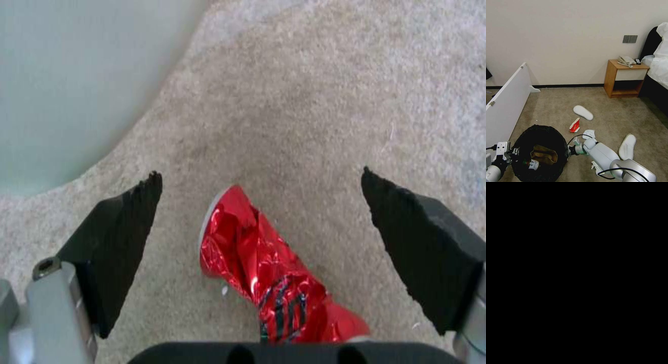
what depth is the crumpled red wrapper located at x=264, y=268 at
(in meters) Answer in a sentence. The crumpled red wrapper located at x=264, y=268 sits about 0.160 m away.
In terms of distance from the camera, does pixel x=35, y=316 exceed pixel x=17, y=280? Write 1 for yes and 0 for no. 0
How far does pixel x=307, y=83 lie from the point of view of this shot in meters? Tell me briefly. I'd say 0.249 m.
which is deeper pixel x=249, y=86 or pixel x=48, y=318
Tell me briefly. Pixel x=249, y=86 is deeper.
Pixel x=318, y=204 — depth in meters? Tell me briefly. Roughly 0.207 m.
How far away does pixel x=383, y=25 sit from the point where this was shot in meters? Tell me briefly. It's roughly 0.250 m from the lens.
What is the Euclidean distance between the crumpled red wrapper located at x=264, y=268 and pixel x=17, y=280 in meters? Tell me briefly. approx 0.298 m
